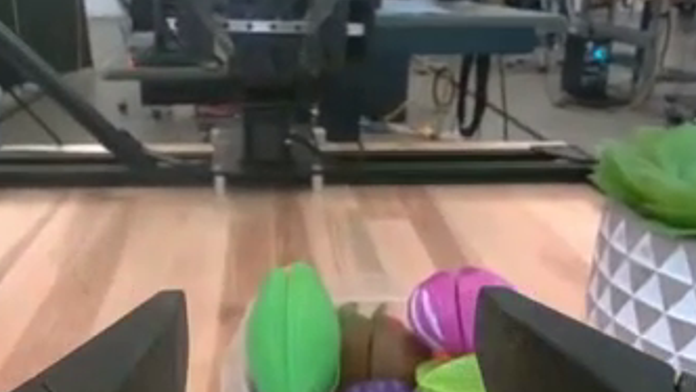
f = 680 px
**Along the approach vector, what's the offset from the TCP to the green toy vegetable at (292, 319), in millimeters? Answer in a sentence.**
The approach depth from the fingertips to the green toy vegetable at (292, 319) is about 205 millimeters.

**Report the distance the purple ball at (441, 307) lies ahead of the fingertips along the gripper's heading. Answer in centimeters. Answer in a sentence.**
Looking down the gripper's axis, the fingertips are behind the purple ball at (441, 307) by 20.4 centimeters.

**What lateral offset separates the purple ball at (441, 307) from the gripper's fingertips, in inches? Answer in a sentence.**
Lining my fingers up with the purple ball at (441, 307) takes a sideways move of 3.0 inches to the right.

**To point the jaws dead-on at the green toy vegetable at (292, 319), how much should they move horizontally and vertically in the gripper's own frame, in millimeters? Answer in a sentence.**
The sideways and vertical offset from the gripper's axis to the green toy vegetable at (292, 319) is 1 millimeter to the right and 123 millimeters down.

